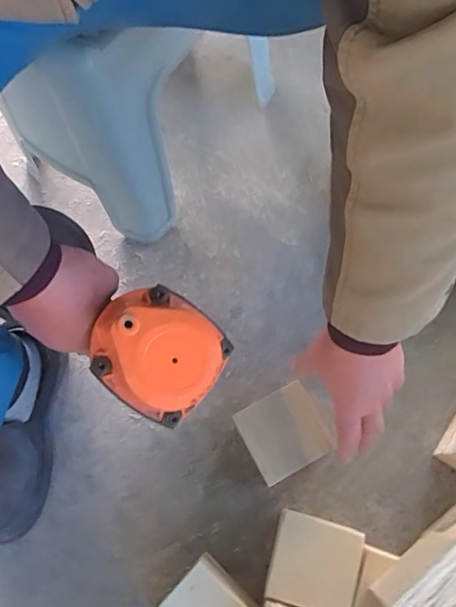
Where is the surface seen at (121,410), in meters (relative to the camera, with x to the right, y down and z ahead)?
(-0.143, 0.145, 0.648)

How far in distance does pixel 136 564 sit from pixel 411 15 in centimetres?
61.6

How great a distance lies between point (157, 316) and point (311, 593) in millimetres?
360

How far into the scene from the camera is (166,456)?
2.054 ft

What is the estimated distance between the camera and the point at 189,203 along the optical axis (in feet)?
2.462

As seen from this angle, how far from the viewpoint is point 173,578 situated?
22.97 inches

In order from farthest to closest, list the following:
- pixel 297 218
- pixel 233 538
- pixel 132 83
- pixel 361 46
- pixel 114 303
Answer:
1. pixel 297 218
2. pixel 233 538
3. pixel 132 83
4. pixel 114 303
5. pixel 361 46

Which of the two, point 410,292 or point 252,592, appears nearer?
point 410,292

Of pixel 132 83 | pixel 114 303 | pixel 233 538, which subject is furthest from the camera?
pixel 233 538

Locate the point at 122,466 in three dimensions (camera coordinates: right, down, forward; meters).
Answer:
(-0.137, 0.214, 0.621)

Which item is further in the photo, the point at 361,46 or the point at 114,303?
the point at 114,303

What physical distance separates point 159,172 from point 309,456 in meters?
0.404

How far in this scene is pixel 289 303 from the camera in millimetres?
693

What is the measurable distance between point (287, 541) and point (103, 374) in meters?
0.300

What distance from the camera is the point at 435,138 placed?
0.264 m

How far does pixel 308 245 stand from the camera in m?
0.709

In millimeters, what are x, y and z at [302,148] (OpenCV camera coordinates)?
(116, -237, 760)

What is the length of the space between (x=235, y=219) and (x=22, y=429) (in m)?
0.409

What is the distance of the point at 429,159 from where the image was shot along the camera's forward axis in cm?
28.1

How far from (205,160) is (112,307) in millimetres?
416

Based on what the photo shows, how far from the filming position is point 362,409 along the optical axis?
18.94 inches

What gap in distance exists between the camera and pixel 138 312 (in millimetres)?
386

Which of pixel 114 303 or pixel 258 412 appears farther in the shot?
pixel 258 412
